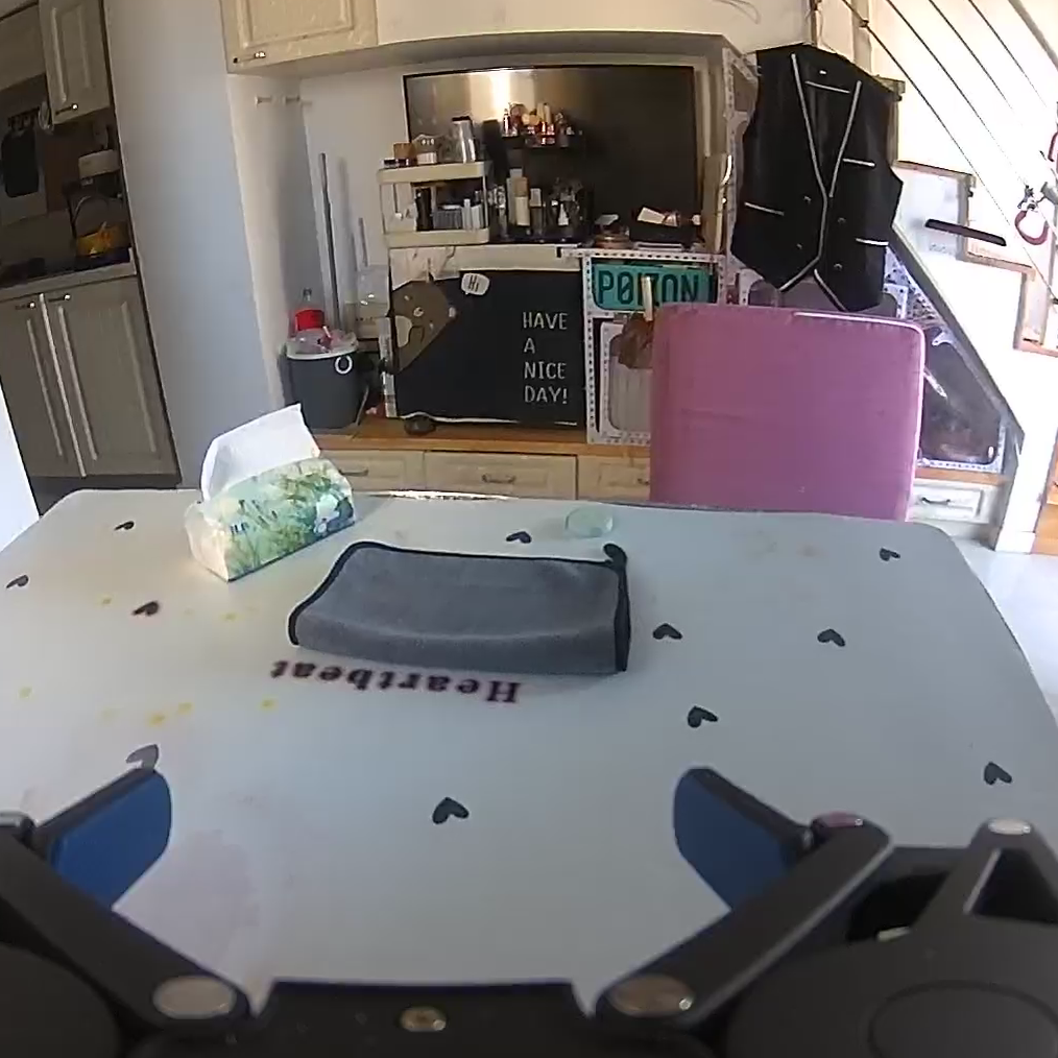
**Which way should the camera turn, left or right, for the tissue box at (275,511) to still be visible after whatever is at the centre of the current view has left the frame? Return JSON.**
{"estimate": "left"}

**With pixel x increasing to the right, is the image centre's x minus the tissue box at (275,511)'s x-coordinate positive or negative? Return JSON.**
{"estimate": "positive"}

